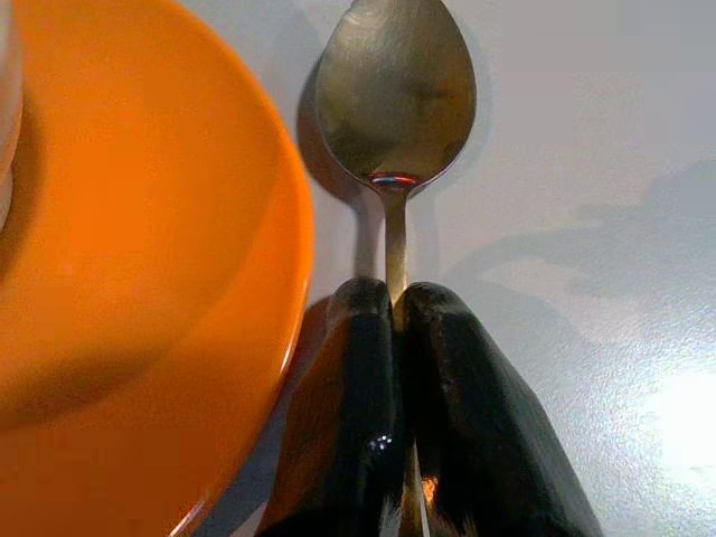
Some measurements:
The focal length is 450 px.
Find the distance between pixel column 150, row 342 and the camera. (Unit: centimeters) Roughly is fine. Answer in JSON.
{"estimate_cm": 11}
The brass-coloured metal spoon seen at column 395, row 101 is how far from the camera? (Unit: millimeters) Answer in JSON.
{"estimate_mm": 115}
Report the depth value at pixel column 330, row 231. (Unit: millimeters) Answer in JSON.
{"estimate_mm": 127}
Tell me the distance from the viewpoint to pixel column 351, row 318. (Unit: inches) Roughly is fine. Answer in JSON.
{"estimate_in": 3}
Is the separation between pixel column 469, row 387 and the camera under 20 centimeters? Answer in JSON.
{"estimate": true}
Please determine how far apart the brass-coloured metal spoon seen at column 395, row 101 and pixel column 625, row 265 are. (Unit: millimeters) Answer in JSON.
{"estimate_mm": 74}
